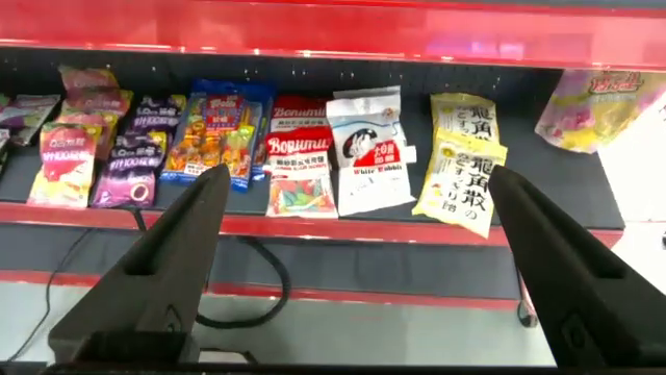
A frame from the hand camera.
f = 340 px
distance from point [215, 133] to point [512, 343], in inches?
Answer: 37.8 in
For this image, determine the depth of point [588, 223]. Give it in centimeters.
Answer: 61.2 cm
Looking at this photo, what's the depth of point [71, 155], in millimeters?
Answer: 642 mm
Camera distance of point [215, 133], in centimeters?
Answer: 65.2 cm
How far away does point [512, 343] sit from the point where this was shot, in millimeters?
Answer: 971 mm
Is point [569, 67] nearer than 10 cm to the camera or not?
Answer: nope
